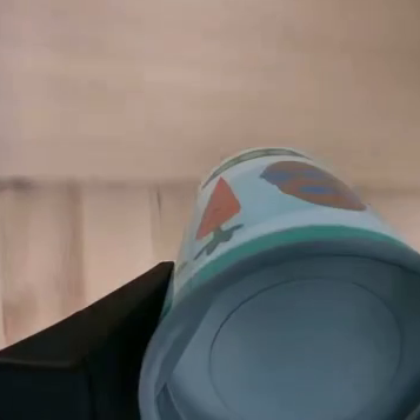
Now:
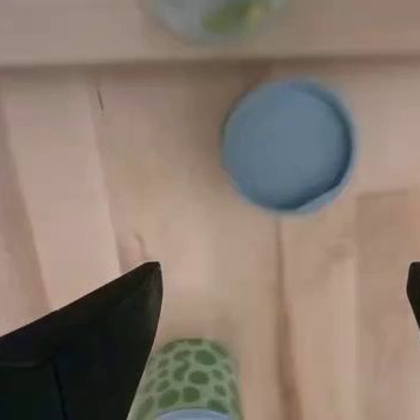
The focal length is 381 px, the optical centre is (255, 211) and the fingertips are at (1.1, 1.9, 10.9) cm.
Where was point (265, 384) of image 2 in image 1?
out of view
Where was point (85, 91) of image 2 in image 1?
[147, 197]
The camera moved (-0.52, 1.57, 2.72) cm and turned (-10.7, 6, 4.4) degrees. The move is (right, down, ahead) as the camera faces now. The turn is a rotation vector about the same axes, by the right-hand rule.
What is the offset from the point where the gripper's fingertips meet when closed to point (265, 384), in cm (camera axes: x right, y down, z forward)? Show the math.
Same point in image 1: out of view, so can't triangulate
Depth: about 25.8 cm
Right of the camera = (x - centre x) * depth / focal length = (265 - 255) * 25.8 / 381 = 0.7 cm
Down from the camera = (y - centre y) * depth / focal length = (384 - 211) * 25.8 / 381 = 11.7 cm
From the fingertips = (right, down, depth) - fingertips = (0.7, 11.7, 25.8) - (1.1, 1.9, 10.9) = (-0.4, 9.8, 14.9) cm
If I closed now, would that point be between the fingertips? no
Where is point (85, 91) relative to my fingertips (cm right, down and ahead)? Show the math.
Same point in image 1: (147, 197)
Lens distortion: small
Without the rotation = (147, 197) rotated by (10.7, -6, -4.4) degrees = (96, 133)
Shift in y = 133 - 91 = 42 px
Pixels from centre = 133 - 211 = -78 px
Depth = (focal length * move down - pixels from centre * move ahead) / shift = (381 * 1.57 - (-78) * 2.72) / 42 = (598.17 - (-212.16)) / 42 = 810.33 / 42 = 19.3 cm
Right of the camera = (x - centre x) * depth / focal length = (85 - 255) * 19.3 / 381 = -8.6 cm
Down from the camera = (y - centre y) * depth / focal length = (91 - 211) * 19.3 / 381 = -6.1 cm
From the fingertips = (right, down, depth) - fingertips = (-8.6, -6.1, 19.3) - (1.1, 1.9, 10.9) = (-9.7, -8.0, 8.4) cm
If I closed now, would that point be between the fingertips? no
